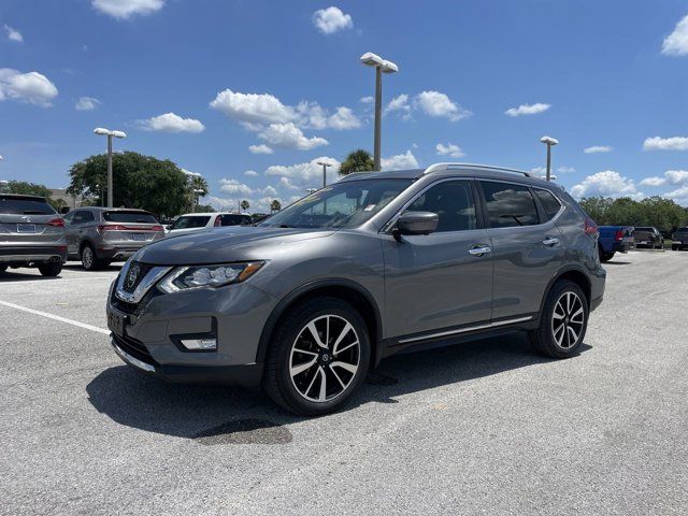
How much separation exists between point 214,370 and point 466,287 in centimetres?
214

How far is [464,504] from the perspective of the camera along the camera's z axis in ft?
8.69

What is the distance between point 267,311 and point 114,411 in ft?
4.30

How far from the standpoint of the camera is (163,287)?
3449 mm

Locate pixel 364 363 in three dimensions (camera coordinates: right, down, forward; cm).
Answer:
(15, 74, 390)

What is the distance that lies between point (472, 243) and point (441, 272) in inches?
18.4

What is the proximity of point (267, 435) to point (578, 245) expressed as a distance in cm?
377

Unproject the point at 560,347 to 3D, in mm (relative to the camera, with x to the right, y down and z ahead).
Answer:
(2110, 874, 5441)

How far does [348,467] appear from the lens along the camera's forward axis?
3016 mm

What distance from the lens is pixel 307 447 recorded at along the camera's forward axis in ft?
10.6

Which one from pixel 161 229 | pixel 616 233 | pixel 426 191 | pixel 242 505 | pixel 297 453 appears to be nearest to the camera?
pixel 242 505

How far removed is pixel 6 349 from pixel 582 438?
503cm

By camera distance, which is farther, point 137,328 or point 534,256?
point 534,256

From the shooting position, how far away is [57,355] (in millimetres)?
5117

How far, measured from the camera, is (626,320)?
7.82m

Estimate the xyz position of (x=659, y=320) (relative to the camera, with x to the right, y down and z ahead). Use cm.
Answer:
(444, 88, 786)

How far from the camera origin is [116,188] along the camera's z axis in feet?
213

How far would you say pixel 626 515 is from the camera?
2.59m

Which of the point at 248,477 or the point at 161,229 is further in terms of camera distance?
the point at 161,229

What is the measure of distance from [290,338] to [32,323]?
4464 millimetres

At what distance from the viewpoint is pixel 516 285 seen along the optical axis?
494cm

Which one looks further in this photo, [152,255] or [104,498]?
[152,255]

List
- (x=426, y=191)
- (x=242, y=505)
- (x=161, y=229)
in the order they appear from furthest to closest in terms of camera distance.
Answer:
(x=161, y=229), (x=426, y=191), (x=242, y=505)
